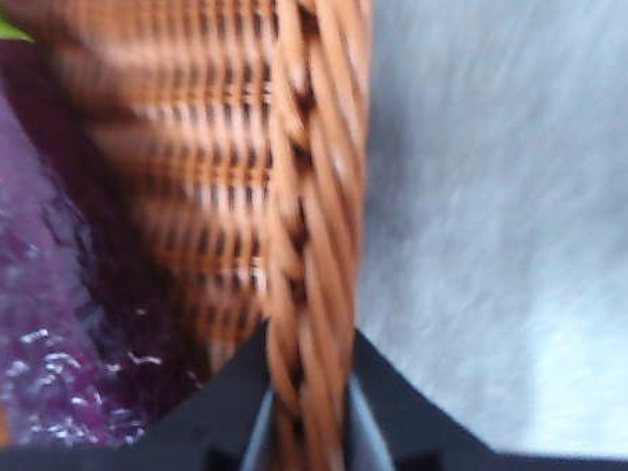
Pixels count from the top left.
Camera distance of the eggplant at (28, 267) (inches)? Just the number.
6.2
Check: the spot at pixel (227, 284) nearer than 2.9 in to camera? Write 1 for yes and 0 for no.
0
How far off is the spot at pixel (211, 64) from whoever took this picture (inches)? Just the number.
6.7
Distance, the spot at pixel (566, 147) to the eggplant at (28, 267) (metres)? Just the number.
0.135
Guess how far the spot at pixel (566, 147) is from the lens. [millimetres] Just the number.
149
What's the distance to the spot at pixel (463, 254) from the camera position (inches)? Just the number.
6.4
